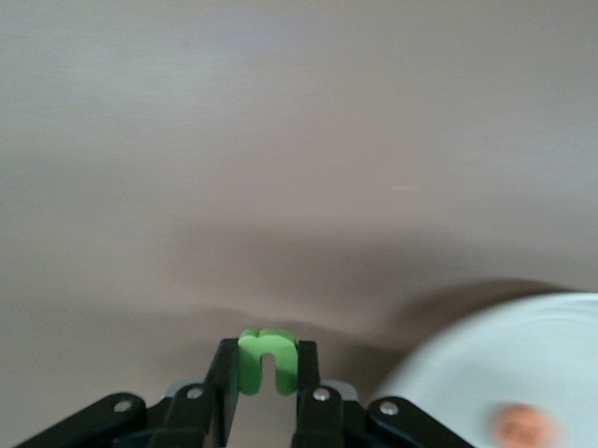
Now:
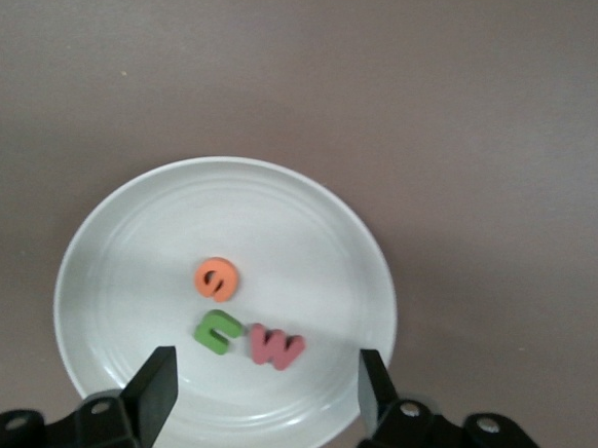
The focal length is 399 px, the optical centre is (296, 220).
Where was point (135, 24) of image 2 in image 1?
[433, 127]
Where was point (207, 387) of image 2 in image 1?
out of view
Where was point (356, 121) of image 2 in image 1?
out of view
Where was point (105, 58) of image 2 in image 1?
[395, 171]
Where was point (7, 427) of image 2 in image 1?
on the gripper
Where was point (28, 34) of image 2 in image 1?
[298, 150]
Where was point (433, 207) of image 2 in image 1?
out of view
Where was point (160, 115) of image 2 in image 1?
[462, 236]
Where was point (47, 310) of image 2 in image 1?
out of view
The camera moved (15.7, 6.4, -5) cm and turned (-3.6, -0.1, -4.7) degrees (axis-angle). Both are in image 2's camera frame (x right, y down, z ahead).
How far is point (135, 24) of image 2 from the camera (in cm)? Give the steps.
Same point in image 1: (433, 127)
Lens distortion: small
Without the rotation = (433, 127) rotated by (3.6, 0.1, 4.7) degrees = (444, 112)
Disparity in x = 444 - 135 = 309 px
Pixels from centre = 444 - 296 = 148 px
Depth = (focal length * move right - pixels from centre * move ahead) / disparity = (399 * 15.7 - 148 * (-5)) / 309 = (6264.3 - (-740)) / 309 = 7004.3 / 309 = 22.7 cm
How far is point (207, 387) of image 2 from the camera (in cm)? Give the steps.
Same point in image 1: out of view, so can't triangulate
Estimated depth ~ 26.3 cm
